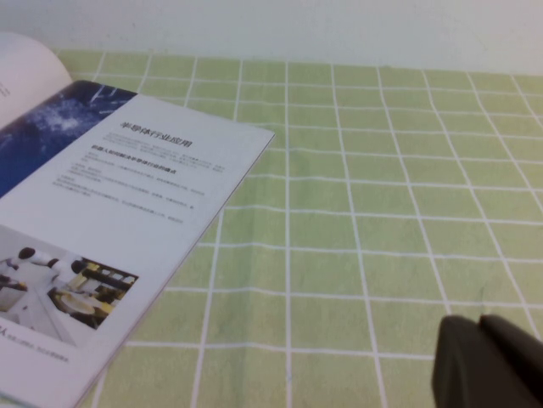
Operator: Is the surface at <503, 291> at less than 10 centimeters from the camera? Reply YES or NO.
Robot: NO.
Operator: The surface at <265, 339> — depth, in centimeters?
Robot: 28.5 centimeters or so.
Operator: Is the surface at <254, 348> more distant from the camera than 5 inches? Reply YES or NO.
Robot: YES.
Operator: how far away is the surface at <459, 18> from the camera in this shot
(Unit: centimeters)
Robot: 52.5 centimeters, roughly.
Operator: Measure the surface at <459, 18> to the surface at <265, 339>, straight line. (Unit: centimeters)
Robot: The distance is about 41.3 centimeters.
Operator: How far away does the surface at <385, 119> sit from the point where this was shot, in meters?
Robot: The surface at <385, 119> sits about 0.478 meters away.
